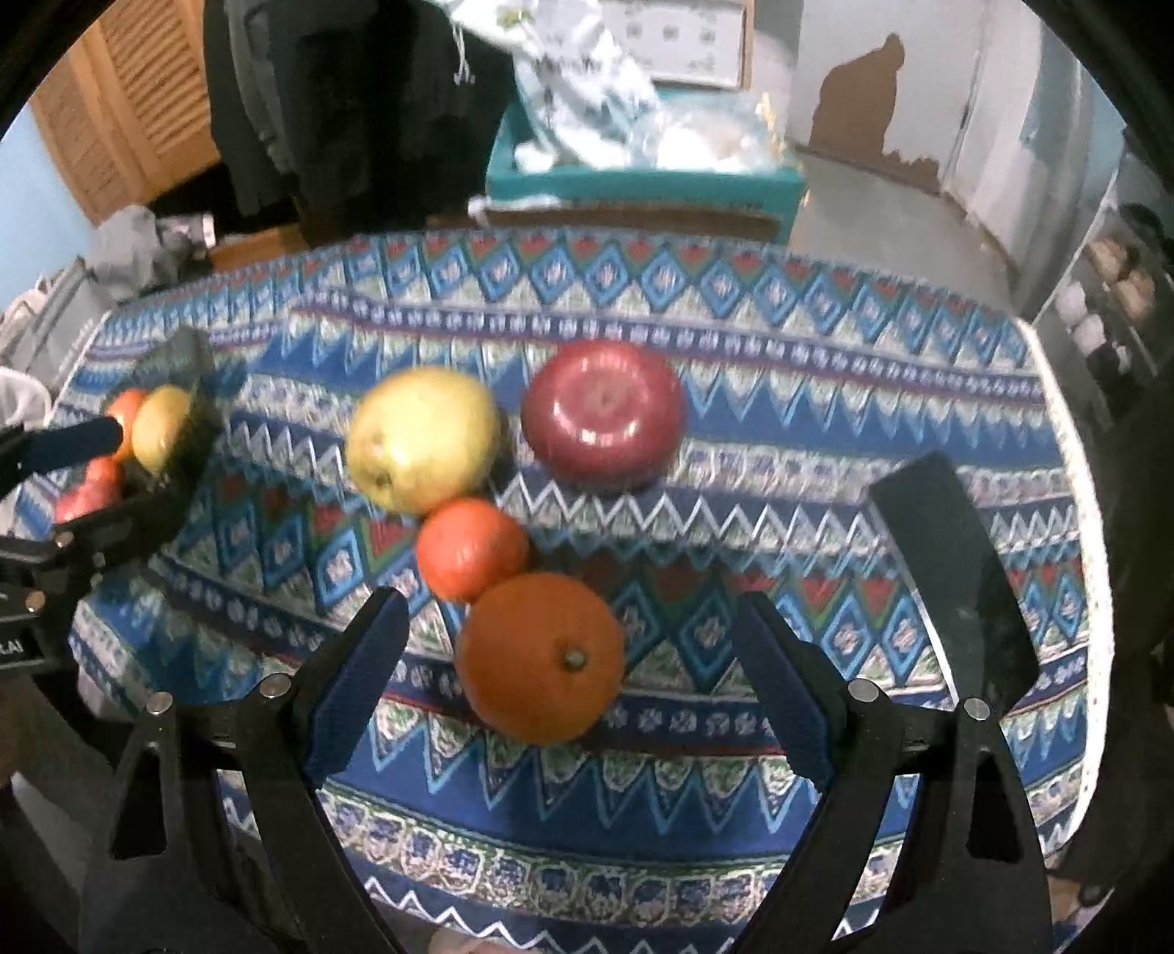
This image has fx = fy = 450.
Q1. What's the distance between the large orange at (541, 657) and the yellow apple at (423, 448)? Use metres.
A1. 0.089 metres

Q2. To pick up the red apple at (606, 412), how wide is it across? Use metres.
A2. 0.070 metres

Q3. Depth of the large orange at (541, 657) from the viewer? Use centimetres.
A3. 13.7 centimetres

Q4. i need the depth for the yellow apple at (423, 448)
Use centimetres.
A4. 16.7 centimetres

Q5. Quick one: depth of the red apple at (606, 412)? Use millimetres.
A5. 177 millimetres

